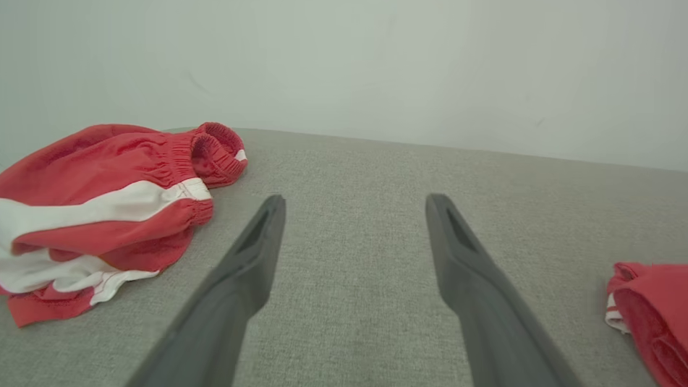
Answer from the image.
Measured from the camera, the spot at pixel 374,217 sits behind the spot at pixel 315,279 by 5.5 centimeters.
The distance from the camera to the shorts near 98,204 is 21.5 centimeters.
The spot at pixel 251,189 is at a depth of 32.3 centimeters.
